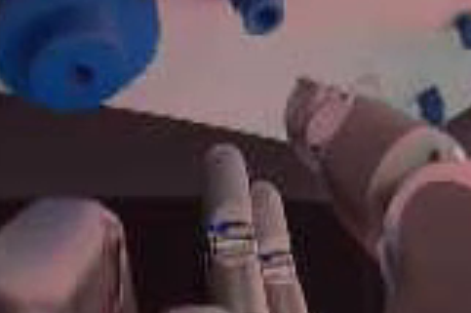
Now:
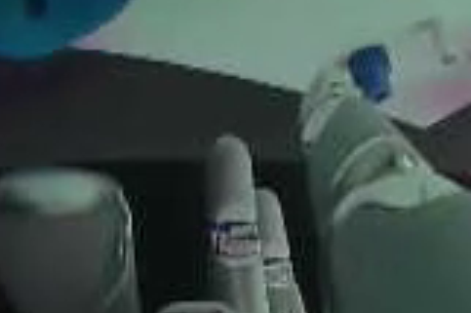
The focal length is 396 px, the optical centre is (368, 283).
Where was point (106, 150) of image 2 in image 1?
[106, 189]
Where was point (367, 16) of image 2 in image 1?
[317, 75]
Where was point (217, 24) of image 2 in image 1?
[202, 87]
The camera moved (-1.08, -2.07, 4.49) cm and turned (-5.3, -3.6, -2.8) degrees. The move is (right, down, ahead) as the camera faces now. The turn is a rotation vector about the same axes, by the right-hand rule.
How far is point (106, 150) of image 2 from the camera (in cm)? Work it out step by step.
Match in image 1: (106, 189)
Lens distortion: too large to triangulate
Depth ≈ 19.5 cm
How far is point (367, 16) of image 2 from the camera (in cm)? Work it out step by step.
Match in image 1: (317, 75)
Lens distortion: too large to triangulate
Depth ≈ 16.6 cm
